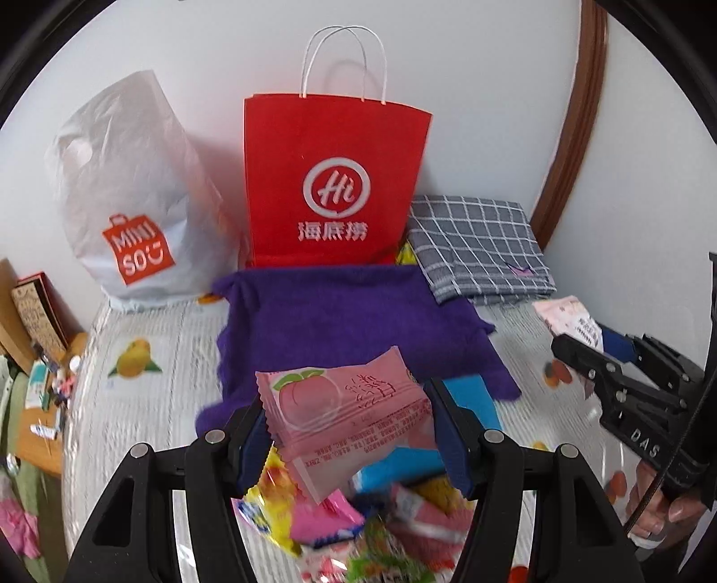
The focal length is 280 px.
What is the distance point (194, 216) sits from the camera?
0.273m

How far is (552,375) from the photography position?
35.6 cm

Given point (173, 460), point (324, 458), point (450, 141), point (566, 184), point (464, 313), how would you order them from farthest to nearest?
point (566, 184) > point (450, 141) > point (464, 313) > point (324, 458) > point (173, 460)

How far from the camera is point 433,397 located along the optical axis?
0.103 m

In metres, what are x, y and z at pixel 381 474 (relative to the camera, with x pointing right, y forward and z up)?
(0.023, 0.195, -0.132)

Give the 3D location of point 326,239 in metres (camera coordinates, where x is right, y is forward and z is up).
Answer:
(-0.039, 0.380, 0.101)

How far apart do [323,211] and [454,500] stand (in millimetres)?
358

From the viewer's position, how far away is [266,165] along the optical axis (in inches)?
10.91

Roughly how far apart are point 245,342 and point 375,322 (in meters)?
0.175

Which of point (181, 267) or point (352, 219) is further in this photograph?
point (352, 219)

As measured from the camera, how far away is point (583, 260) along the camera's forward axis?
0.509m

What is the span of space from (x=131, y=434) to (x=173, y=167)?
298 mm

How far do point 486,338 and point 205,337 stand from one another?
1.238ft

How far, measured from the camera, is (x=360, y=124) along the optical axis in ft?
0.870

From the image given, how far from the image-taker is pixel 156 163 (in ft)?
0.651

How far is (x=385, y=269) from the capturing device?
0.418 m

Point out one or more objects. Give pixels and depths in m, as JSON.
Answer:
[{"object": "pink peach snack packet", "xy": [345, 404], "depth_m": 0.098}, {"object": "purple cloth", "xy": [354, 323], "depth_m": 0.374}, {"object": "red paper bag", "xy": [334, 189], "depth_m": 0.321}, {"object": "white plastic shopping bag", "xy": [130, 202], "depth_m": 0.210}, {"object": "folded grey checked cloth", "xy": [480, 247], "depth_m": 0.473}]

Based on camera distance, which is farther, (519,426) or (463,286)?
(463,286)
